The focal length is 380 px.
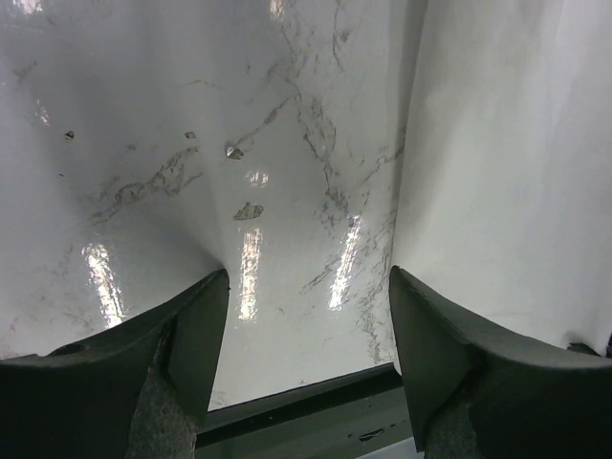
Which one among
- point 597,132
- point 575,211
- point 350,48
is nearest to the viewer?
point 350,48

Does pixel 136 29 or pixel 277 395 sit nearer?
pixel 136 29

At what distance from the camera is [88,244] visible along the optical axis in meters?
0.12

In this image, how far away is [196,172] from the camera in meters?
0.12

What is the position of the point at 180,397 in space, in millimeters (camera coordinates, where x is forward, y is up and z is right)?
(94, -42, -33)

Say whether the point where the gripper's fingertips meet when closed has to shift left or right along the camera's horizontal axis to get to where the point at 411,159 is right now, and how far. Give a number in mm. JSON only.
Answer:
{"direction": "right", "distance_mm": 41}

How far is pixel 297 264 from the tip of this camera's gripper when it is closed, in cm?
1.4

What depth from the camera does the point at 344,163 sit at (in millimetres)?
137

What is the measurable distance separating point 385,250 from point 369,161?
0.175 ft

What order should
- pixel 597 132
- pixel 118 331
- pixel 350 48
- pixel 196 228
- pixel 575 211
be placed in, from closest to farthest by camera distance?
pixel 118 331 → pixel 350 48 → pixel 196 228 → pixel 597 132 → pixel 575 211

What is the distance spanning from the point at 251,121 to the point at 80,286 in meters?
0.08

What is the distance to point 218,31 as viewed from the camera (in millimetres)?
96

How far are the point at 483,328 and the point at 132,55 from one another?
0.352 feet

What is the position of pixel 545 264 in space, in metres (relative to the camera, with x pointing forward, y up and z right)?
(0.231, -0.021, 0.146)

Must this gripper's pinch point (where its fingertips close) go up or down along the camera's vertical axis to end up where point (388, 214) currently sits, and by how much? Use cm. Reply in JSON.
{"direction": "up", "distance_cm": 2.6}

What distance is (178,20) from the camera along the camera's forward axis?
9.1 cm

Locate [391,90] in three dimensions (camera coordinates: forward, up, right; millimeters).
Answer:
(125, 47, 27)

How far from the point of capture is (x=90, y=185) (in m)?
0.11

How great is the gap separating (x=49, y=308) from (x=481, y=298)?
0.22 m

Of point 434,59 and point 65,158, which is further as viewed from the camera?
point 434,59

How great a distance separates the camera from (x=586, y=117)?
0.17 m

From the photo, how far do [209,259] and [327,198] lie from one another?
2.00 inches

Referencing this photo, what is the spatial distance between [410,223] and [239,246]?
0.08 metres

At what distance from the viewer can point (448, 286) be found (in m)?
0.21

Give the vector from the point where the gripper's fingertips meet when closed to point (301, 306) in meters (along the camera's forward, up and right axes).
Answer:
(0.033, -0.018, -0.003)

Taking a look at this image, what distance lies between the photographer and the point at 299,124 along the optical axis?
0.12 metres
